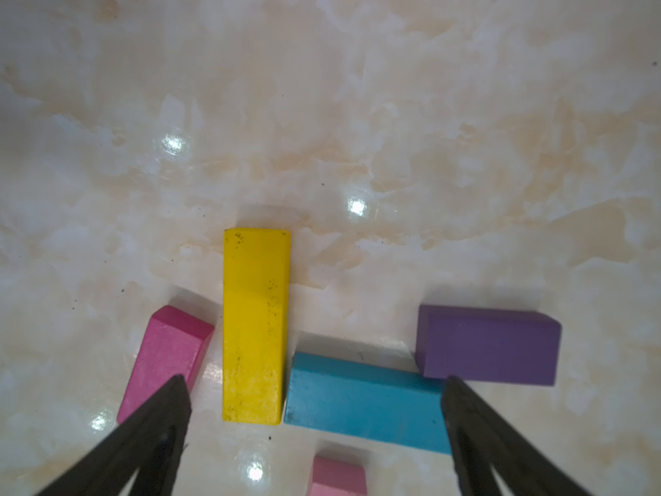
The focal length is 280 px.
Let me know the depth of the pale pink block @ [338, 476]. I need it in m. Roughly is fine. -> 0.15 m.
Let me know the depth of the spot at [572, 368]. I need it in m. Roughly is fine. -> 0.15 m.
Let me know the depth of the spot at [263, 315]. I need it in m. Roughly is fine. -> 0.13 m.
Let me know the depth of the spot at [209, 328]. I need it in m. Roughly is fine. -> 0.15 m.
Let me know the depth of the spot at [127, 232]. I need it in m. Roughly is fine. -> 0.14 m.
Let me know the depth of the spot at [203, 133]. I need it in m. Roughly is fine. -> 0.14 m.
